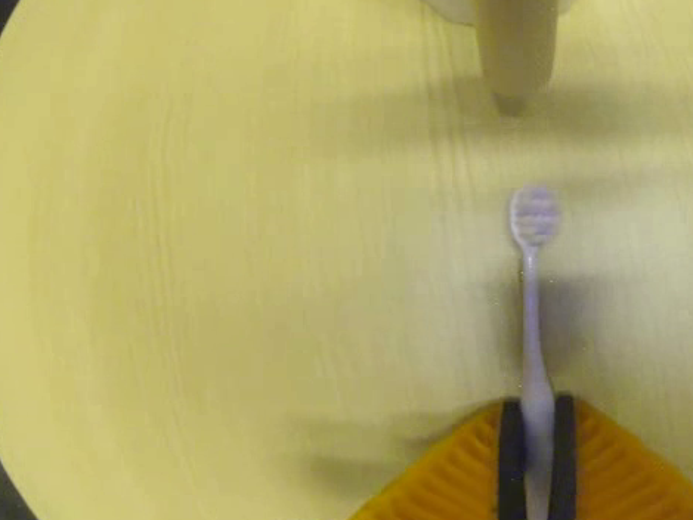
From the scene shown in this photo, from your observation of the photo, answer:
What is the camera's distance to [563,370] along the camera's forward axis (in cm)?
13.5

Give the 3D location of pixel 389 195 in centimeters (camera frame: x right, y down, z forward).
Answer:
(1.4, -2.5, 16.3)

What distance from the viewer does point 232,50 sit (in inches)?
7.89

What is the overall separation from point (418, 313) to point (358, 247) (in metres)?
0.033

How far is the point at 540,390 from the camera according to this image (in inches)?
5.02

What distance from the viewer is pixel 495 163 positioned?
15.1cm

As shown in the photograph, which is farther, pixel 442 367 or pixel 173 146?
pixel 173 146

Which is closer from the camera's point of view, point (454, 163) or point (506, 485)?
point (506, 485)

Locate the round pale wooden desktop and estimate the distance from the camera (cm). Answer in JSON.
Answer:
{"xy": [198, 229], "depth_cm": 19.1}

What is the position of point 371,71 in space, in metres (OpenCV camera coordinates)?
(0.006, -0.082, 0.172)

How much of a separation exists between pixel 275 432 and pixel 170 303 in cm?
7.2

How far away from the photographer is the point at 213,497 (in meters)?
0.180

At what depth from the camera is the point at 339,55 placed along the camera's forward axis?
178 millimetres

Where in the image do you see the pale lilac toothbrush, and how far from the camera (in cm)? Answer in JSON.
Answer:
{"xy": [534, 288], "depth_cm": 13.8}

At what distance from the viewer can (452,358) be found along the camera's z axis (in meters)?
0.148

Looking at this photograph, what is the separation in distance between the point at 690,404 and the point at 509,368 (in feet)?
0.210

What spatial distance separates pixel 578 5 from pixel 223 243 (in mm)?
177

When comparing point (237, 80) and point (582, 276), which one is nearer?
point (582, 276)

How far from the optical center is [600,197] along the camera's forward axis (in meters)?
0.137
